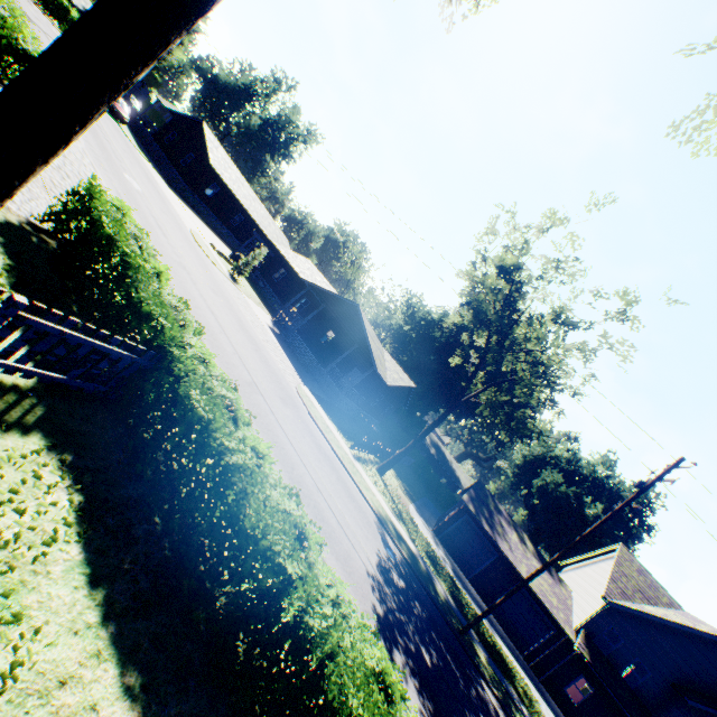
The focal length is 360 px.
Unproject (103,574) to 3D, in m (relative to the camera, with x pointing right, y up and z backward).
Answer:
(-3.11, -2.63, -4.37)

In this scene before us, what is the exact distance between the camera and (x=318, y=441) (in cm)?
1728

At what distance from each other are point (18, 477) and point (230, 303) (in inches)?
717

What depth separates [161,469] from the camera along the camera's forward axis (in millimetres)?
5746

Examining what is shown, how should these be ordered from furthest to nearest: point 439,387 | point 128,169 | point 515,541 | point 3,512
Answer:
point 439,387 → point 515,541 → point 128,169 → point 3,512

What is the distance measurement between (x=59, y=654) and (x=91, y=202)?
8.64 meters

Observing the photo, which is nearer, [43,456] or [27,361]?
[43,456]

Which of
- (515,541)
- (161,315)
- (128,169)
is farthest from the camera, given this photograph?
(515,541)

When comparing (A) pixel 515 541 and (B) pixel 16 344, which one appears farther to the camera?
(A) pixel 515 541

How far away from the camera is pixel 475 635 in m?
17.3

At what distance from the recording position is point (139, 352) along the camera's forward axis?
612cm

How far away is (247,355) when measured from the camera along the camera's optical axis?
54.7 feet

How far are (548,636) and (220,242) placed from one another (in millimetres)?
44171

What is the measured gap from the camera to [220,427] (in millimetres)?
5723

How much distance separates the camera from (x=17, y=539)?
3.82 metres

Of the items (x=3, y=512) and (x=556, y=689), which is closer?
(x=3, y=512)

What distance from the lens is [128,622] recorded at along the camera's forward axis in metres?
4.24

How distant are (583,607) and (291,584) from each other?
30539 mm

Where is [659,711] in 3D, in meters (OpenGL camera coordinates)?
(18.45, -21.68, -21.98)

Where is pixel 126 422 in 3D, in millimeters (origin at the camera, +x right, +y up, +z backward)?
(-4248, -1177, -6551)

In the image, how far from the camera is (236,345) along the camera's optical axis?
53.7 ft

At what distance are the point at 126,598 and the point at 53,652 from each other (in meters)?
0.95

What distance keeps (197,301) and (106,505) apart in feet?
39.8
